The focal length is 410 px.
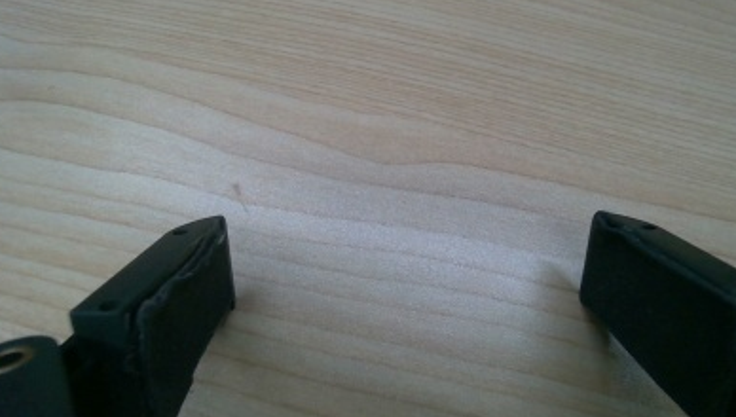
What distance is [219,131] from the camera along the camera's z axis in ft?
0.412

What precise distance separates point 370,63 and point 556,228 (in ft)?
0.259

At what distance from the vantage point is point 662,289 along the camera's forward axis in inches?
2.66

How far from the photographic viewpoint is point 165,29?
0.480ft

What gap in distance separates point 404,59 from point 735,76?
0.367 feet

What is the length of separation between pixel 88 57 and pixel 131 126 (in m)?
0.037

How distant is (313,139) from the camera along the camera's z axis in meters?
0.124

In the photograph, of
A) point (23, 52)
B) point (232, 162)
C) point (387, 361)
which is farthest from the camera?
point (23, 52)

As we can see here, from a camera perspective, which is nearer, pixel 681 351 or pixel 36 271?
pixel 681 351

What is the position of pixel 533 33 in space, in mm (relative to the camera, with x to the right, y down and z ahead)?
(59, -63, 145)

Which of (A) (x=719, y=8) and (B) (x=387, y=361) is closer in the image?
(B) (x=387, y=361)

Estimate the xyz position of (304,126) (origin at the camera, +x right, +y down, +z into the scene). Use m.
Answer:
(-0.019, -0.025, 0.127)

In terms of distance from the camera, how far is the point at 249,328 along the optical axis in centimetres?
10.0

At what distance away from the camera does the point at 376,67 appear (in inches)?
5.43

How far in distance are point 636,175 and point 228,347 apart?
0.400 ft

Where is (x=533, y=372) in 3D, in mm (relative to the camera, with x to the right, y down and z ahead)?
(39, 38, 96)

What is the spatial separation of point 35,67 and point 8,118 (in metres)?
0.022

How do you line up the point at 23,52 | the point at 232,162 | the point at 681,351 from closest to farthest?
1. the point at 681,351
2. the point at 232,162
3. the point at 23,52

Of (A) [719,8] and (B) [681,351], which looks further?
(A) [719,8]

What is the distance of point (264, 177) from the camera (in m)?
0.118

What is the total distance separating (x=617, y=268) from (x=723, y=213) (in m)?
0.065

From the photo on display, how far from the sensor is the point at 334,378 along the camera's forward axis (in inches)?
3.75

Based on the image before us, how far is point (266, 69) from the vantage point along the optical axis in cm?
13.7
